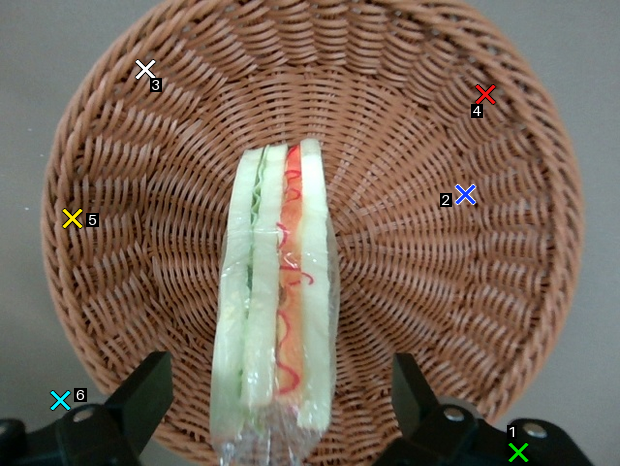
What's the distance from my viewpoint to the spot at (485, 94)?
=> about 0.194 meters
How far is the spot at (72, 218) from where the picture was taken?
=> about 0.209 meters
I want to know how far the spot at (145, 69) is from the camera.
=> about 0.195 meters
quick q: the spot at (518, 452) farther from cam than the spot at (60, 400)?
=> nope
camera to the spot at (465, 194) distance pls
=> about 0.239 meters
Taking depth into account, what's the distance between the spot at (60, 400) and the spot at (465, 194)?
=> about 0.329 meters
